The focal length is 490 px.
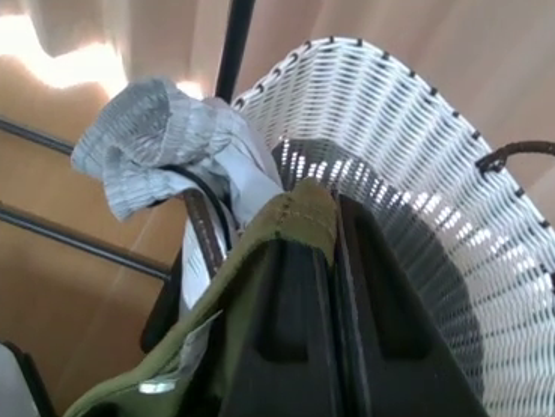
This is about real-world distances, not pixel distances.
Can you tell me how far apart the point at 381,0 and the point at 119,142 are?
0.539 metres

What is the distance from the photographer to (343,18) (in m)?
0.763

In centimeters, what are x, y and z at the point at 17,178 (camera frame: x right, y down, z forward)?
(-41.2, -4.7, 78.8)

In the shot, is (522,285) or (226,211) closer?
(226,211)

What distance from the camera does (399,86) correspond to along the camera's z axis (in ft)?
1.757

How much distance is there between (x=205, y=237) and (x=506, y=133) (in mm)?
668

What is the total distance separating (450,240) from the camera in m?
0.553

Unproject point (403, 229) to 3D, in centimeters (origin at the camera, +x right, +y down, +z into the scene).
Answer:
(16.2, 2.8, 62.0)

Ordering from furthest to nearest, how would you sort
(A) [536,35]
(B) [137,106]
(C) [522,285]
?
(A) [536,35] → (C) [522,285] → (B) [137,106]

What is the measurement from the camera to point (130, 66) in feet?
2.964

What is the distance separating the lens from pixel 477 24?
71.5 centimetres

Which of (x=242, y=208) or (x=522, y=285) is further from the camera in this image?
(x=522, y=285)

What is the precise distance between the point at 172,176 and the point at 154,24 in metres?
0.618

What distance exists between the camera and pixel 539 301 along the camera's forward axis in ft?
1.477

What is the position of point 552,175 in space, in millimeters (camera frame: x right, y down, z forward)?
(461, -55, 806)

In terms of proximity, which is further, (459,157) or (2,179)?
(2,179)

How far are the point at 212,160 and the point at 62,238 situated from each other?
52.7 centimetres

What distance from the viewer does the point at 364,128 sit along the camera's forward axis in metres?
0.595

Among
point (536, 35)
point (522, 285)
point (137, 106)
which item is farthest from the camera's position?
point (536, 35)

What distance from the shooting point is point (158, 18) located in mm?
843

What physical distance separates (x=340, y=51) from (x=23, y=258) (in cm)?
54.3

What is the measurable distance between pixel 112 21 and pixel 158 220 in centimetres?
36.9

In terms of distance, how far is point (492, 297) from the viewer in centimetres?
50.7
